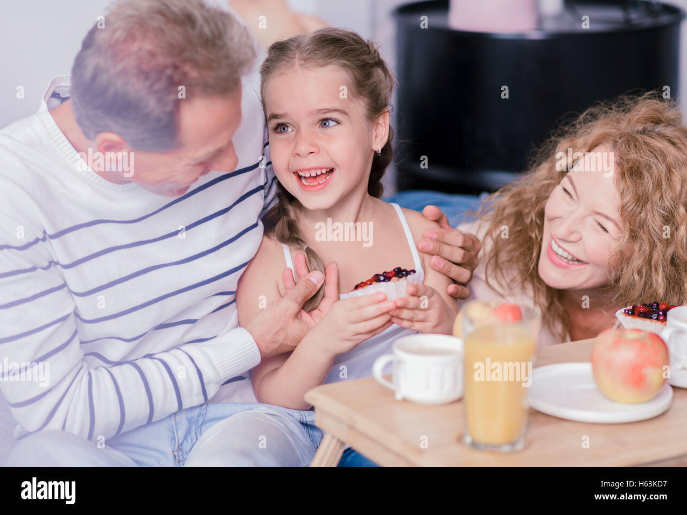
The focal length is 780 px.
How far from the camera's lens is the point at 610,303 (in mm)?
1472

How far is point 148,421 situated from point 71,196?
36cm

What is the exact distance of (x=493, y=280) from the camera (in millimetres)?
1569

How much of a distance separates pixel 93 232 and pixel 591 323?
0.95m

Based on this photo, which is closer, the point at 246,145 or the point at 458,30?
the point at 246,145

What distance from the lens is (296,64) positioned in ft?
4.22

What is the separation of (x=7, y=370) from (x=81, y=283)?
15 cm

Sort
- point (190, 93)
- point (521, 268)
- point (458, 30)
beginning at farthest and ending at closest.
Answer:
point (458, 30), point (521, 268), point (190, 93)

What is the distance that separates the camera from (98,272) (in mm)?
1128

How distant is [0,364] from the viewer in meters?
1.04

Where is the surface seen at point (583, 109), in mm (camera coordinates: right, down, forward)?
(721, -444, 2324)

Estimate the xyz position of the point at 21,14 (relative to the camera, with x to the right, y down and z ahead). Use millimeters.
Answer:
(-604, -457, 1456)

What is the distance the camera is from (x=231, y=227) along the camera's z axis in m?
1.28

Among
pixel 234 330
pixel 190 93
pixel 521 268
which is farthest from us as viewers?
pixel 521 268

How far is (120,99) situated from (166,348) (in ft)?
1.38

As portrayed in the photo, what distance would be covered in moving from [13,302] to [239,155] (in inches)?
17.5

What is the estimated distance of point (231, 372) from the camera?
3.85 feet

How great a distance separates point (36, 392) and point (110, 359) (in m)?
0.14

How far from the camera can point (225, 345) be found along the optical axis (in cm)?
118

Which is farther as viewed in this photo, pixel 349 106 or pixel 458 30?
pixel 458 30

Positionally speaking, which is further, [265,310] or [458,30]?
[458,30]

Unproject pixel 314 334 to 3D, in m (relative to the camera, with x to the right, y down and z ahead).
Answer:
(-0.04, 0.12, 1.17)

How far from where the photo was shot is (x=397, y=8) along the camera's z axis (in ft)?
8.69
